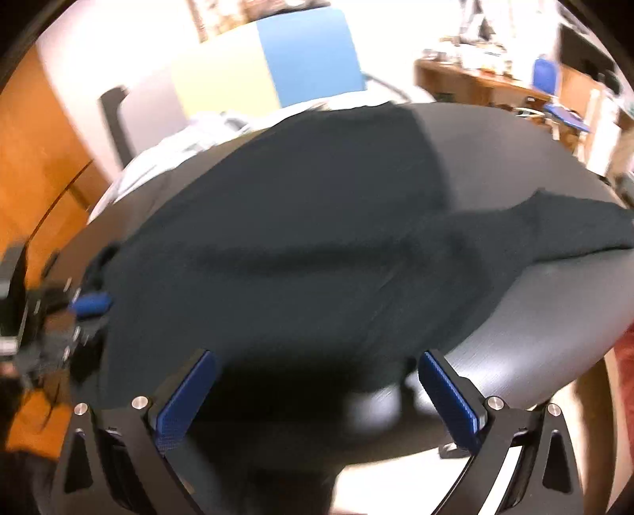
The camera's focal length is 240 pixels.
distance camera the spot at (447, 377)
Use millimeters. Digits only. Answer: 84
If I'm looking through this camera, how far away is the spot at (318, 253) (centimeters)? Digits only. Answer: 19.6
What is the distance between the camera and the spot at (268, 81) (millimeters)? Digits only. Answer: 683
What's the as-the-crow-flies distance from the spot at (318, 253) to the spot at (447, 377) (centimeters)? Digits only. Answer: 13.7
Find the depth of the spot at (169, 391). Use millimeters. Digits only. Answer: 71
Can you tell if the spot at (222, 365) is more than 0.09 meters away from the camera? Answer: Yes.
